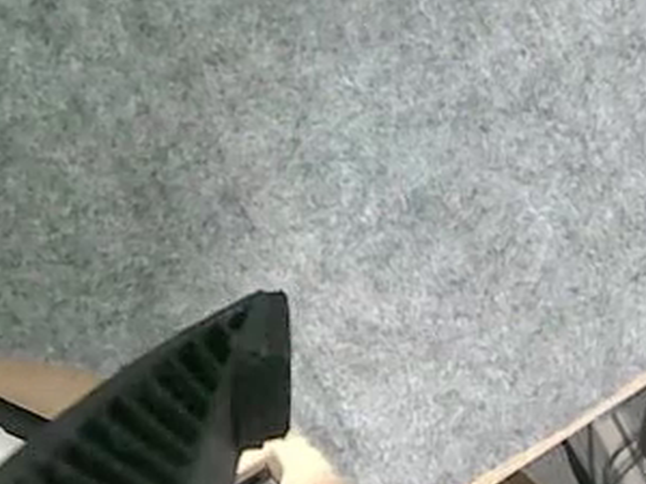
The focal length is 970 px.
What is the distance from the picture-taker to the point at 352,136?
234mm

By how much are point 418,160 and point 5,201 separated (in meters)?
0.097

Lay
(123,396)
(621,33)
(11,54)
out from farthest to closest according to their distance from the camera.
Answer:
(621,33) → (11,54) → (123,396)

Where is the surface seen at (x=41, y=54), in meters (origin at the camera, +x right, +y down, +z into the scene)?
(-0.063, -0.042, 0.218)

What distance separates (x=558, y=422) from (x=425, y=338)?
4.5 cm

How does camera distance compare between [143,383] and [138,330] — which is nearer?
[143,383]

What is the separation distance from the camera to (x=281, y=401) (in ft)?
0.401

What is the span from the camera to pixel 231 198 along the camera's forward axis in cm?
23.2

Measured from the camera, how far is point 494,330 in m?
0.252

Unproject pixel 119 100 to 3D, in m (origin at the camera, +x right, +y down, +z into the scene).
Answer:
(-0.047, -0.033, 0.224)

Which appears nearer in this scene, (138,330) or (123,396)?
(123,396)

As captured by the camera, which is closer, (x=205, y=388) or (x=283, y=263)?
(x=205, y=388)

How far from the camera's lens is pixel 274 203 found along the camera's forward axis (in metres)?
0.234

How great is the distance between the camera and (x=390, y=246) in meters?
0.241

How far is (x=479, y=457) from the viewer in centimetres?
25.8

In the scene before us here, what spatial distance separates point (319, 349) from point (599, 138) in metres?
0.091

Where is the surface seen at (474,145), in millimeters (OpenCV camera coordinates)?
(38, -24, 242)

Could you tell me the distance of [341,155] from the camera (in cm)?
23.4

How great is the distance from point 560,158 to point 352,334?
0.231 feet

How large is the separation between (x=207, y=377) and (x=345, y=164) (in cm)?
12.7

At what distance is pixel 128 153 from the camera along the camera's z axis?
0.742ft

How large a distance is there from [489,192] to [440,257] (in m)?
0.021

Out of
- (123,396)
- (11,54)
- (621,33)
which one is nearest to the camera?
(123,396)
